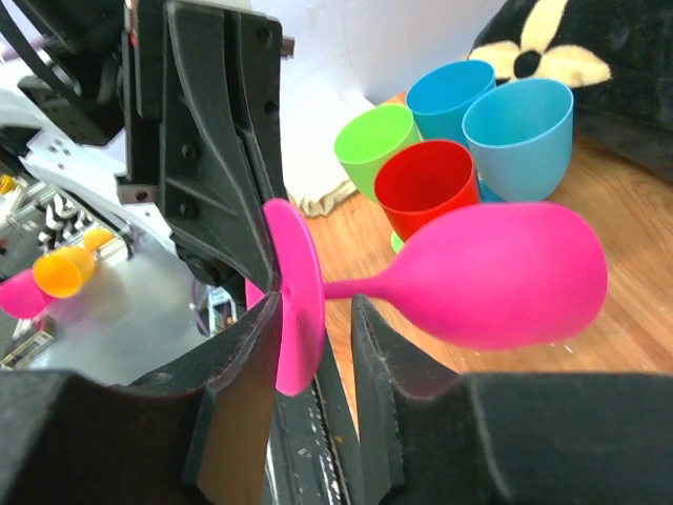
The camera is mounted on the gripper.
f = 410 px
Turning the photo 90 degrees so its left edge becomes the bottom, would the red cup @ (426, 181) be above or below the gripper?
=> Above
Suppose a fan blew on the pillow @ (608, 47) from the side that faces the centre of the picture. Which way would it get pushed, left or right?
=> Right
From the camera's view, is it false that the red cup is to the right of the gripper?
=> No
